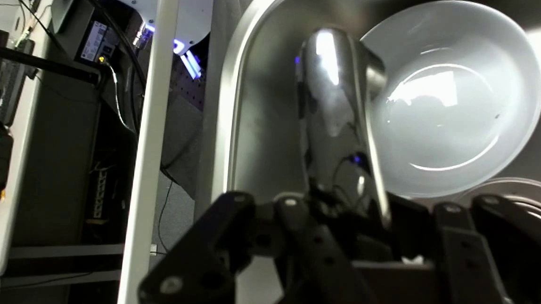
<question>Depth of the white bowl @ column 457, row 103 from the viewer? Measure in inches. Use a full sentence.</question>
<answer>From the viewpoint of this photo, the white bowl @ column 457, row 103 is 13.7 inches away.</answer>
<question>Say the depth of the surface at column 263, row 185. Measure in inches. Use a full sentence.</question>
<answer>Seen from the camera, the surface at column 263, row 185 lies at a depth of 14.0 inches.</answer>
